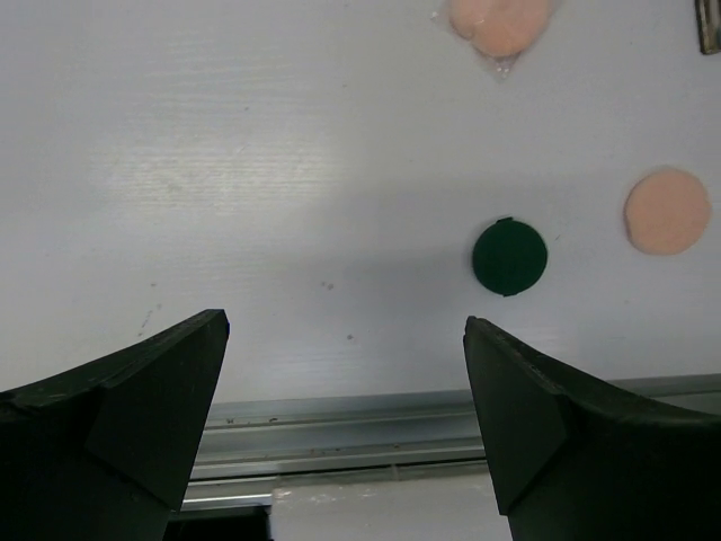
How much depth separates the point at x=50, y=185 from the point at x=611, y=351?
1.7 in
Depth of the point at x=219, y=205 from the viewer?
11.5 in
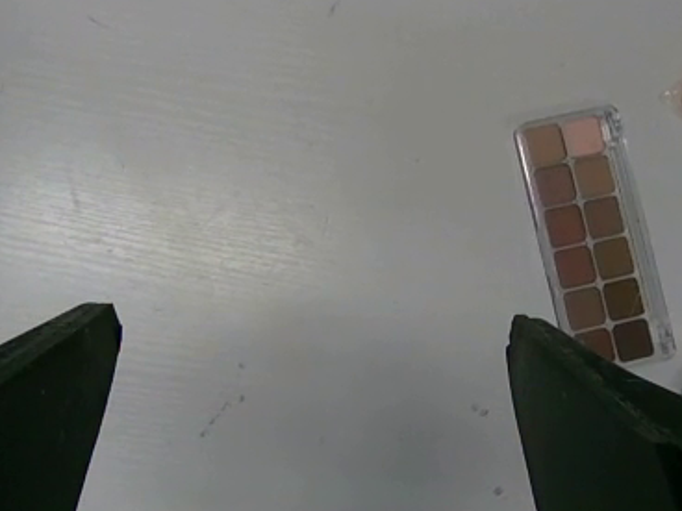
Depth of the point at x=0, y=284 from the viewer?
13.5 in
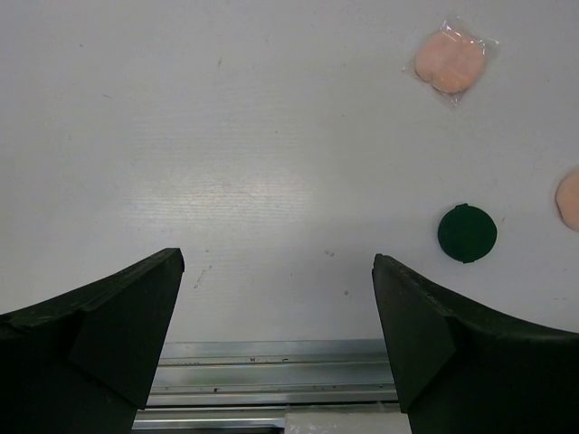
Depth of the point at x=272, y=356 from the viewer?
13.6 in
